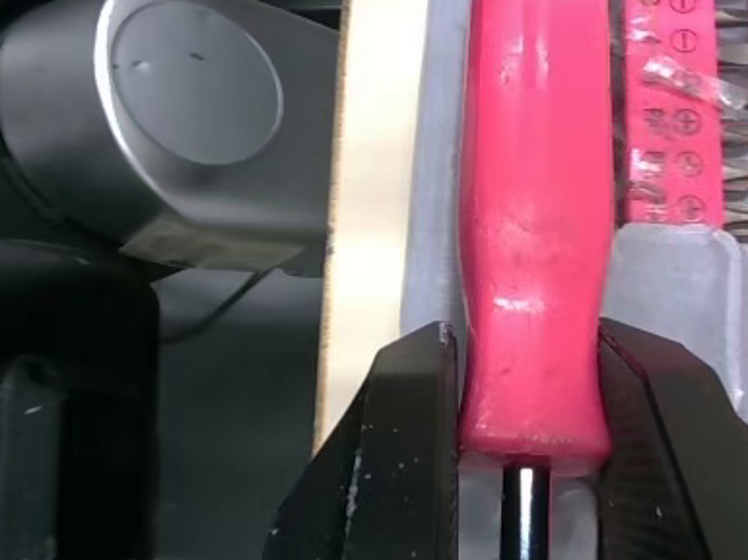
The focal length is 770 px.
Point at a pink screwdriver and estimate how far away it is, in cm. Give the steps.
Position in the image: (531, 199)
Edges: (467, 317), (599, 317)
Size in the image = 599 − 467 = 132 px
Real size ≈ 1.6 cm
Distance = focal length × real size / size in the image = 770 × 1.6 / 132 = 9.3 cm
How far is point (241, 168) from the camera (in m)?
0.246
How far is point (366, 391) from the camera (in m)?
0.078
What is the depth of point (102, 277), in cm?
21.7
